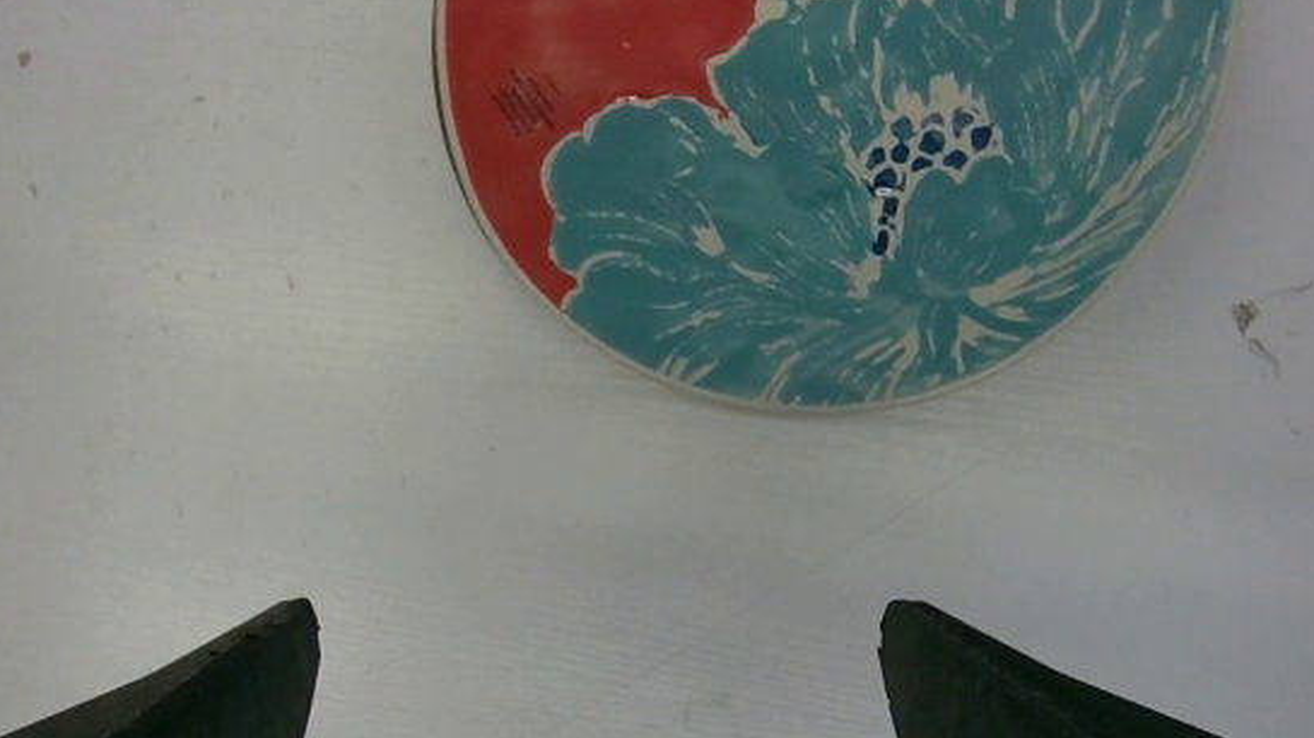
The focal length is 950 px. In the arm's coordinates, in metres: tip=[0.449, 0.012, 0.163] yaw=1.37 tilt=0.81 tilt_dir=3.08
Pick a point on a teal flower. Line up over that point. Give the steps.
Teal flower: pixel (835, 133)
Spot straight below the gripper: (678, 523)
Gap right in the image ≈ 0.050 m
Gap up in the image ≈ 0.116 m
Image right, in the arm's axes = (cos(yaw), sin(yaw)) = (cos(1.37), sin(1.37)) = (0.199, 0.980)
Image up, in the arm's axes = (-sin(yaw), cos(yaw)) = (-0.980, 0.199)
Move = gap right × image right + gap up × image up = 0.050 × (0.199, 0.980) + 0.116 × (-0.980, 0.199) = (-0.104, 0.072) m
Goal = tip + move = (0.449, 0.012) + (-0.104, 0.072) = (0.345, 0.084) m
Length of the move = √((-0.104)² + 0.072²) = 0.126 m
Lined up before moving (within 0.02 m)? 0.126 ≥ 0.02, so no
